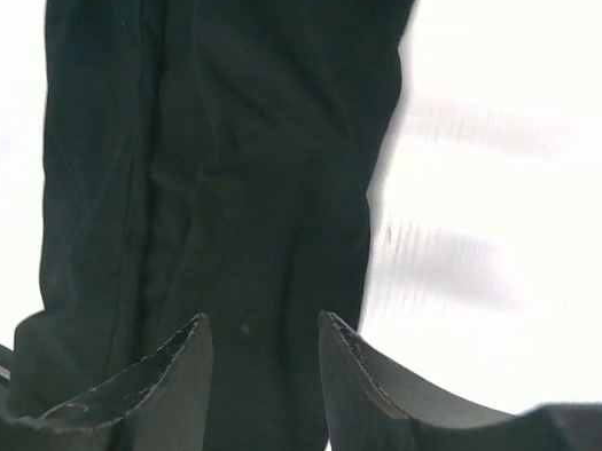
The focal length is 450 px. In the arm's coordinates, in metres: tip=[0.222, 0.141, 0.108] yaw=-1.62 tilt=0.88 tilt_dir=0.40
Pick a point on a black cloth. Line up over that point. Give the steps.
Black cloth: at (217, 117)
Going straight down, the gripper lands at: (348, 277)
Gap right in the image ≈ -0.071 m
Gap up in the image ≈ 0.085 m
Image right, in the arm's axes = (cos(yaw), sin(yaw)) = (cos(-1.62), sin(-1.62)) = (-0.049, -0.999)
Image up, in the arm's axes = (-sin(yaw), cos(yaw)) = (0.999, -0.049)
Move = gap right × image right + gap up × image up = -0.071 × (-0.049, -0.999) + 0.085 × (0.999, -0.049) = (0.088, 0.067) m
Target = tip + move = (0.222, 0.141) + (0.088, 0.067) = (0.310, 0.208) m
Length of the move = √(0.088² + 0.067²) = 0.111 m
Lined up already (within 0.02 m)? 0.111 ≥ 0.02, so no
